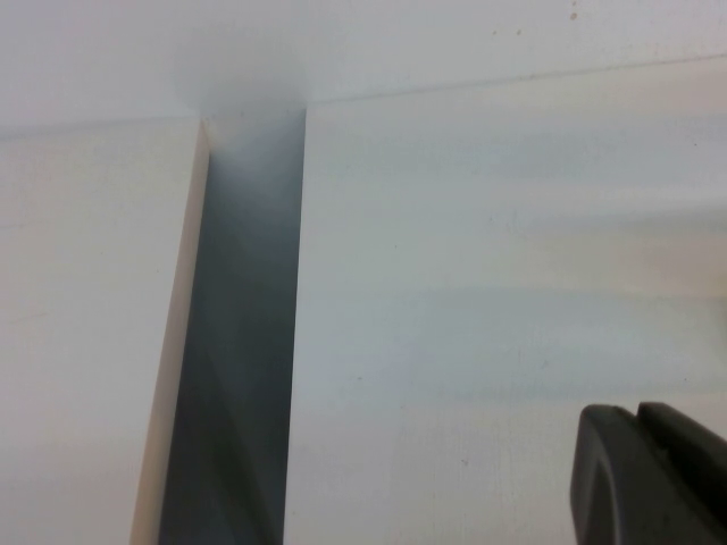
Input: Estimate the distance that separates the spot at pixel 326,273 and the spot at pixel 352,424.
A: 56 millimetres
B: 535 millimetres
C: 252 millimetres
D: 119 millimetres
Output: D
Input: Estimate the distance that separates the spot at pixel 520,21 and the spot at pixel 448,23.
A: 60 millimetres
B: 112 millimetres
Output: A
Input: Estimate the distance that separates the spot at pixel 19,468 and the spot at pixel 58,358.
A: 176 millimetres
B: 76 millimetres
C: 115 millimetres
D: 269 millimetres
Output: B
